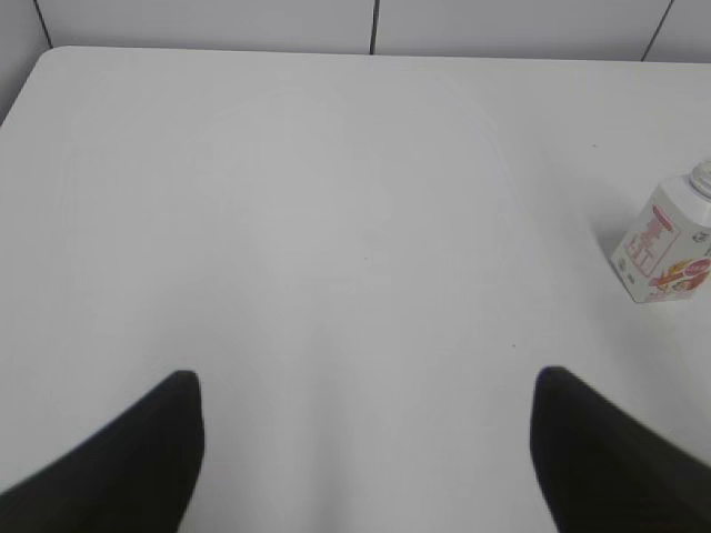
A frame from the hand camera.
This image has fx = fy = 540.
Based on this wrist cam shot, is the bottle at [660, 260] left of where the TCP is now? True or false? False
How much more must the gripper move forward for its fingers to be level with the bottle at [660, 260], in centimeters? 30.7 cm more.
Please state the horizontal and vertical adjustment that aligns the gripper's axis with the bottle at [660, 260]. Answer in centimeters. Shift 23.7 cm to the right and 9.0 cm down.
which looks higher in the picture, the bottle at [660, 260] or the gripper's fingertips The bottle at [660, 260] is higher in the picture.
